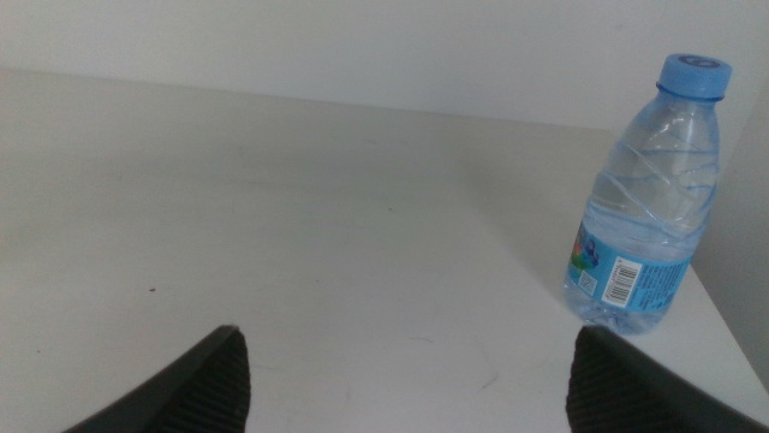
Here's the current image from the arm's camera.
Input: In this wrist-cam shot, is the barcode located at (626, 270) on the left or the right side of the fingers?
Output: Should be right.
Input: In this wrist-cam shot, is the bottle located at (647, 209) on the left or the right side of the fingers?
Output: Should be right.
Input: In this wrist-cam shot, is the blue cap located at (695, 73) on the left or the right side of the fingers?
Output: Should be right.
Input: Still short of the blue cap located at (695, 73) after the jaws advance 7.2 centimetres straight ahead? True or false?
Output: True.
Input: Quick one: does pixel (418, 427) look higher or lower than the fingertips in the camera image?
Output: In the camera image, pixel (418, 427) appears lower than the fingertips.
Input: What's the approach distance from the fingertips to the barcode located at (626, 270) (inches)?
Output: Roughly 7.2 inches ahead of the tips.
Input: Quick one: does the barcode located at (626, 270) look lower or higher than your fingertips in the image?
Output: In the image, the barcode located at (626, 270) appears higher than the fingertips.
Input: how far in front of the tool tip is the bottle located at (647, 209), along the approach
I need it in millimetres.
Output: Around 181 millimetres to go.
